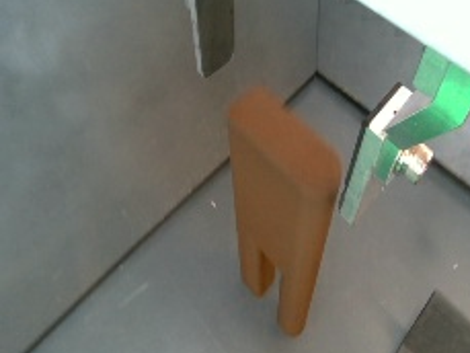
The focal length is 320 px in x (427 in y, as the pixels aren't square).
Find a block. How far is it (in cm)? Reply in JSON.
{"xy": [288, 177], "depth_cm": 14.6}
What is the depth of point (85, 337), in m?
0.262
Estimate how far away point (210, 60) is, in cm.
15.6
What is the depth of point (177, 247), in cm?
29.9
